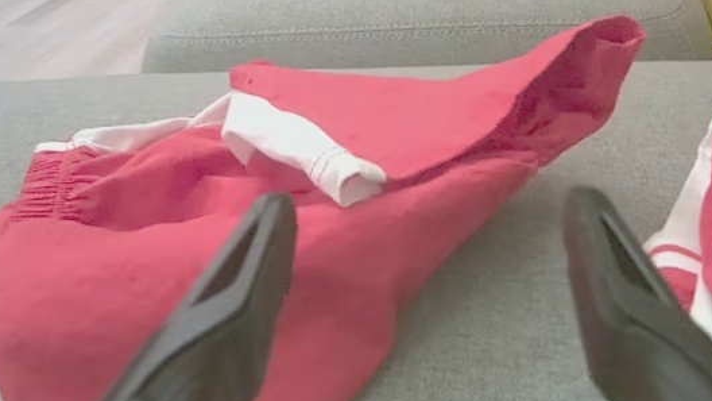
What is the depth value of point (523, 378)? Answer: The depth is 204 mm.
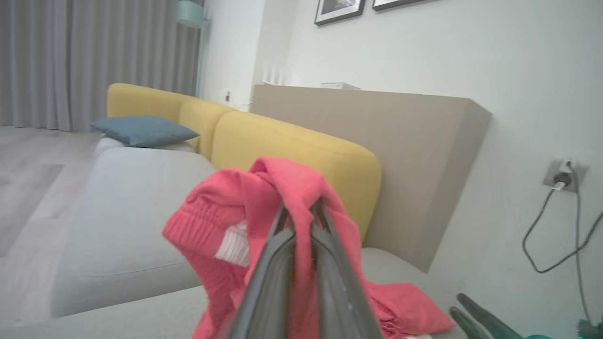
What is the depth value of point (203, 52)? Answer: The depth is 2965 mm.
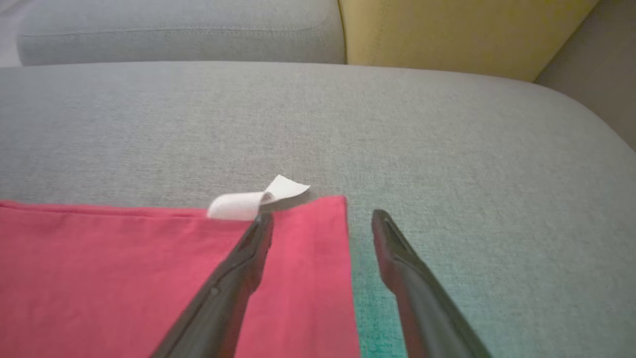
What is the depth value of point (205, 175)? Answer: The depth is 158 mm.
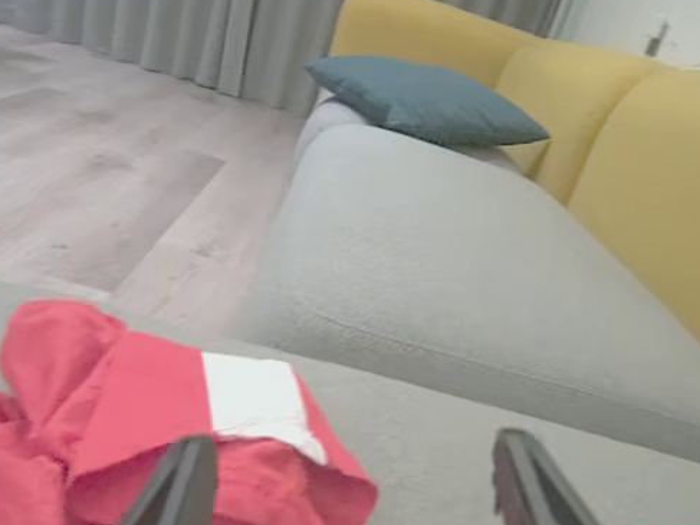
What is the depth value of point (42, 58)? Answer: The depth is 3115 mm.
